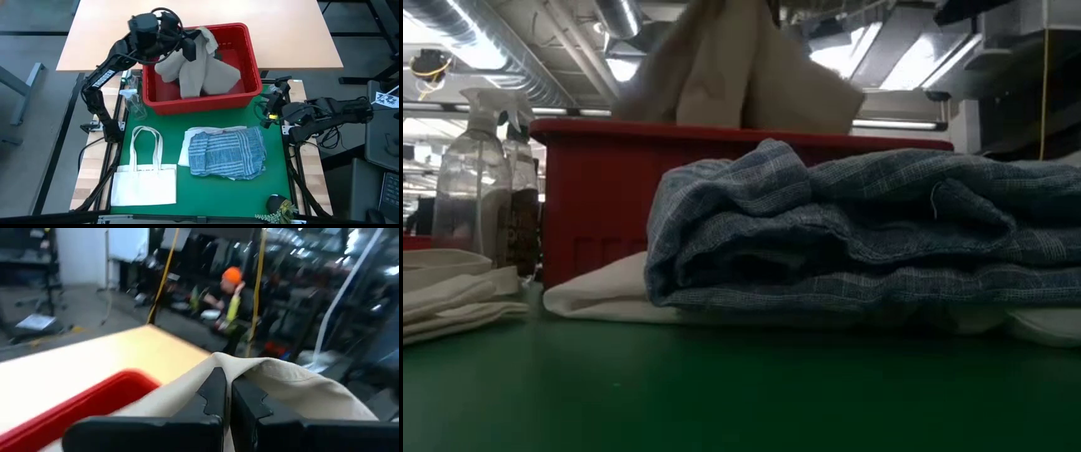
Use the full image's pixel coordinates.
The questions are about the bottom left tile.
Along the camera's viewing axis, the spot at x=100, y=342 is 41.4 inches out.
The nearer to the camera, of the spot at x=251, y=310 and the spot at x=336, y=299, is the spot at x=336, y=299.
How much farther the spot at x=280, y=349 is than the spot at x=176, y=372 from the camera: 78.3 inches.
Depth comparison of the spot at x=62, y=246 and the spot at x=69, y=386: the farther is the spot at x=62, y=246.
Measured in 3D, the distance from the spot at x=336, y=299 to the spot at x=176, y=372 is 29.4 inches.
